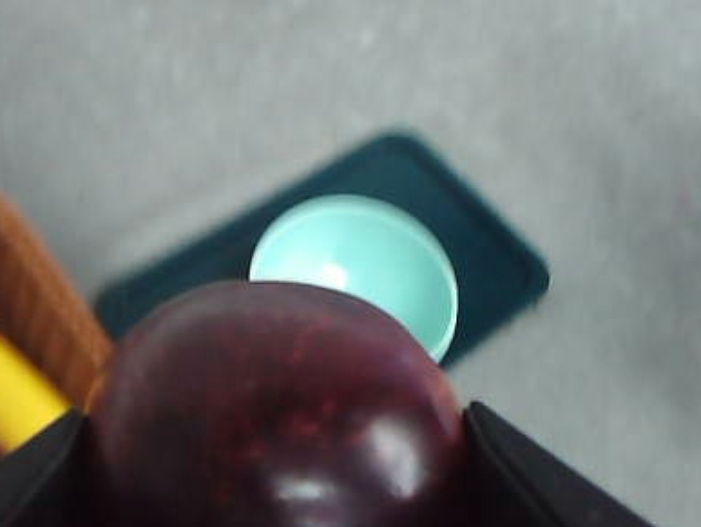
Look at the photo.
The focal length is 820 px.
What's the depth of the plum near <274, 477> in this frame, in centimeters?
10.1
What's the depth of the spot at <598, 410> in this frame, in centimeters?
52.4
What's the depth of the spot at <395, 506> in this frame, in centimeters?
10.3
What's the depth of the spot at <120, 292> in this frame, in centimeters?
49.3
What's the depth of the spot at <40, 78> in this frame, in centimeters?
57.2
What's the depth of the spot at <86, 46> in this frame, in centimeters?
59.4
